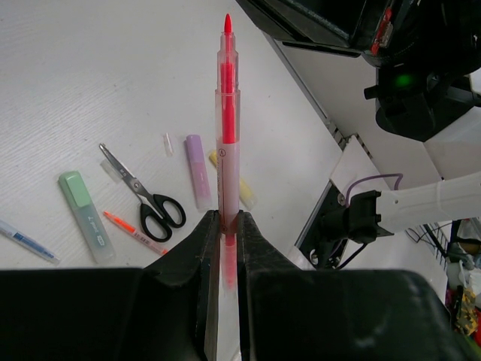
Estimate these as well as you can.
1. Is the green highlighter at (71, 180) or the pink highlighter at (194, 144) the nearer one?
the green highlighter
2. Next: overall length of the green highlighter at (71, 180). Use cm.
11.9 cm
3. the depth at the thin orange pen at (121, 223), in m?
0.379 m
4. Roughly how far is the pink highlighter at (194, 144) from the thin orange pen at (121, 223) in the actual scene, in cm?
16.1 cm
